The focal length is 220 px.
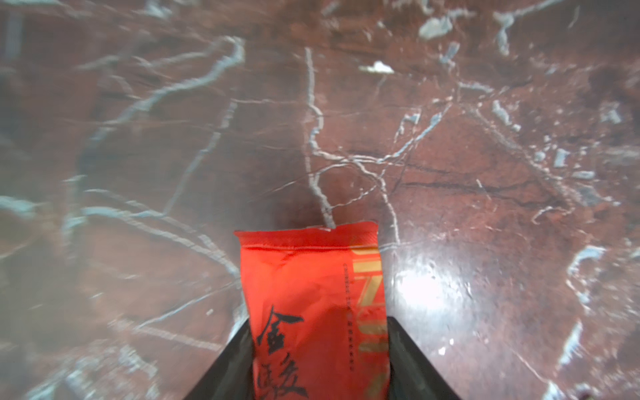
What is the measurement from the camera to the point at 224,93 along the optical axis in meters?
0.11

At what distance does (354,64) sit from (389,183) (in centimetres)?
5.3

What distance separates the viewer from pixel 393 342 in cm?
7.8

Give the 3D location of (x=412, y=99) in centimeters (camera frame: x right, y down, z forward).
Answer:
(4.1, -4.2, 9.9)

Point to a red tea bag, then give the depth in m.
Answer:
[315, 304], 0.082 m

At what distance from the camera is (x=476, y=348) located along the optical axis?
111 mm

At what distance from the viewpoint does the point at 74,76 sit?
0.376ft

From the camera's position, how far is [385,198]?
0.349 feet

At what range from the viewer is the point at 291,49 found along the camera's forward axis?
0.10 metres

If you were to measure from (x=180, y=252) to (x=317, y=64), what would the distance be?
11.4 centimetres

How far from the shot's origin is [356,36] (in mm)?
98

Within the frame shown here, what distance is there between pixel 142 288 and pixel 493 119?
19.6cm

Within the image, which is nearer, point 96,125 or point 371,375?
point 371,375

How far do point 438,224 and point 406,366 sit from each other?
6.0 centimetres

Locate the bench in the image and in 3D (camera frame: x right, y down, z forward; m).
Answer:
(450, 174), at (0.060, -0.011, 0.102)

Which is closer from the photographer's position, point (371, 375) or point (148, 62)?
point (371, 375)

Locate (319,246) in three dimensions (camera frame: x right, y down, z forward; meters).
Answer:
(0.000, 0.017, 0.086)

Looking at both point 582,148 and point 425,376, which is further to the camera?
point 582,148

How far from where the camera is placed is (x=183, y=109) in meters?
0.11
